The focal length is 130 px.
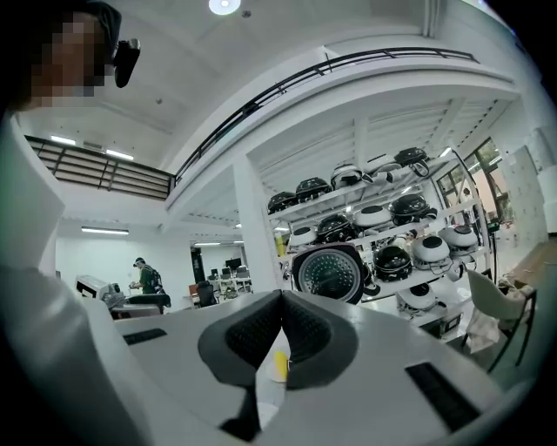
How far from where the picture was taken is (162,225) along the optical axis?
120.14 inches

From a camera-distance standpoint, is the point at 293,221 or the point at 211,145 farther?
the point at 211,145

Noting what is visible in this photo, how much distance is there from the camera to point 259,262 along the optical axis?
1209 mm

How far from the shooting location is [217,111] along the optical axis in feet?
8.781

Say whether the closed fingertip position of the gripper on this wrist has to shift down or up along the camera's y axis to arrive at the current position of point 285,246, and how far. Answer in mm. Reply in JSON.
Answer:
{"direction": "down", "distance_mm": 141}

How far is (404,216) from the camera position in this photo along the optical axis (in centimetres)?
82.4

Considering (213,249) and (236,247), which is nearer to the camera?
(213,249)

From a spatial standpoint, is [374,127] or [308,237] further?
[374,127]

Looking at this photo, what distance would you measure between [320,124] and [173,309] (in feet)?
17.513

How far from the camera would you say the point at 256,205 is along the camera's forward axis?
1314 millimetres

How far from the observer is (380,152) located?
208.2cm

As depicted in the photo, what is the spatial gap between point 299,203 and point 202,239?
524.0 cm

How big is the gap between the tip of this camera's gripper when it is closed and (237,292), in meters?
6.167

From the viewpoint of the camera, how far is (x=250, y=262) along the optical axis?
49.52 inches

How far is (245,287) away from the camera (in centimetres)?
564.5

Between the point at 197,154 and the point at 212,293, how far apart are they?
3.758 meters

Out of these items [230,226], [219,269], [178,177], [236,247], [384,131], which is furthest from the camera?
[236,247]

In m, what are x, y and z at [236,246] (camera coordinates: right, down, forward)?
(-2.604, 1.107, 7.181)

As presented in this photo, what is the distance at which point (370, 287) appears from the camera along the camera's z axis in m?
0.840

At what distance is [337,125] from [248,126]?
3.918 ft

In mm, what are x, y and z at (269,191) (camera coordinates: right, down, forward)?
(-297, -843, 2976)

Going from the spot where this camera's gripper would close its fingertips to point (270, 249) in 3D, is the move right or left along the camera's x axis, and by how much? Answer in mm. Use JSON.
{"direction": "left", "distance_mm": 111}

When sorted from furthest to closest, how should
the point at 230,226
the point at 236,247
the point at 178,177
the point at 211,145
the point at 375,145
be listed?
the point at 236,247, the point at 230,226, the point at 178,177, the point at 211,145, the point at 375,145

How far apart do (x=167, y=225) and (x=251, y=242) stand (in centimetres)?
307.8

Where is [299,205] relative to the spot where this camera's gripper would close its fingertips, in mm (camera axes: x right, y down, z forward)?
(166, -254, 1059)

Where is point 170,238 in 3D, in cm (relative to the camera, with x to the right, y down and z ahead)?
(-356.0, 34.1, 342.7)

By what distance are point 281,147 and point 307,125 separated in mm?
403
